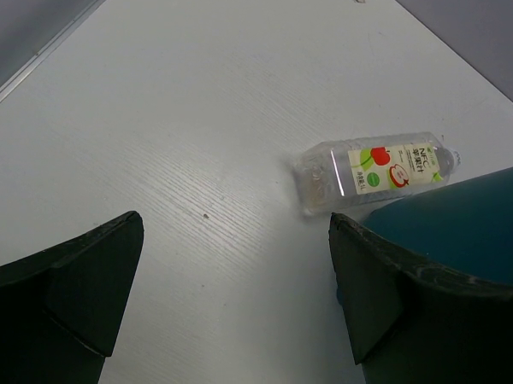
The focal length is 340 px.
Taking the camera as the origin, where is the white-green label? Express it as x, y, z in mm along x right, y down, z forward.
Answer: (157, -16, 385)
Locate the apple-juice bottle relative to the gripper fingertips. Express the answer as x, y, z in mm on the camera axes x right, y down, z forward.
Answer: (108, -26, 222)
